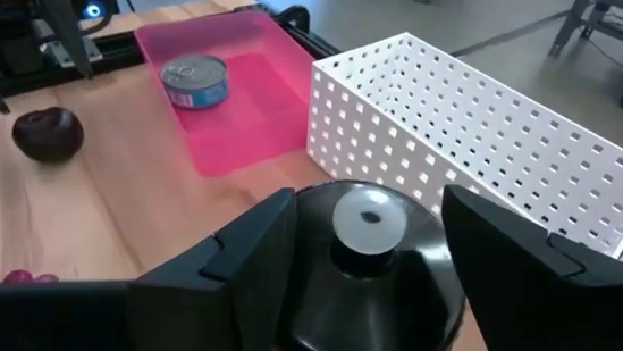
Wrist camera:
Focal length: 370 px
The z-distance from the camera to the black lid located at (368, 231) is 10.0 cm.
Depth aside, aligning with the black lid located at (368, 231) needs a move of 0.3 cm to the left and 0.1 cm down.
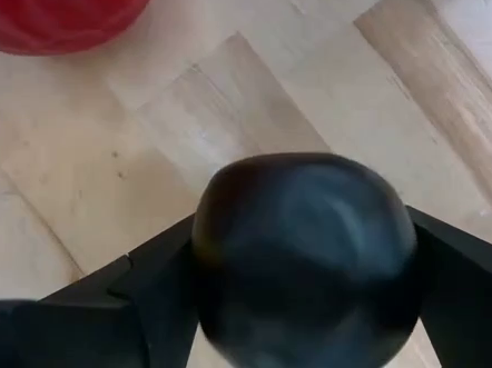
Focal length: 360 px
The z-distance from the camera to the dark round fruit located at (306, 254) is 7.3 cm.
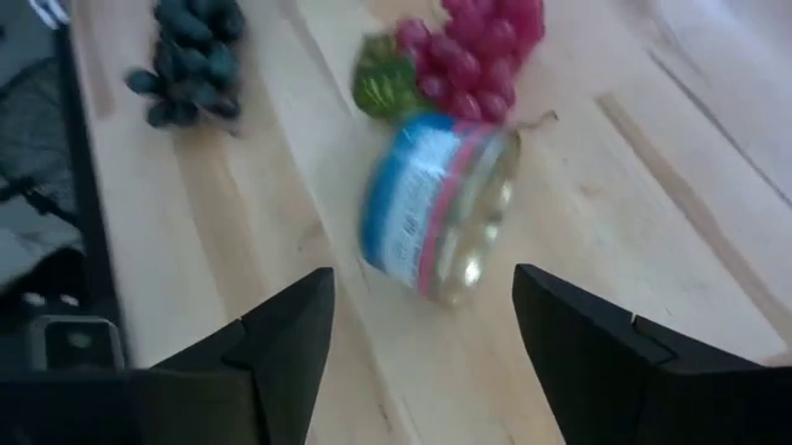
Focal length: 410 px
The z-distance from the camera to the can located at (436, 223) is 15.0 cm.
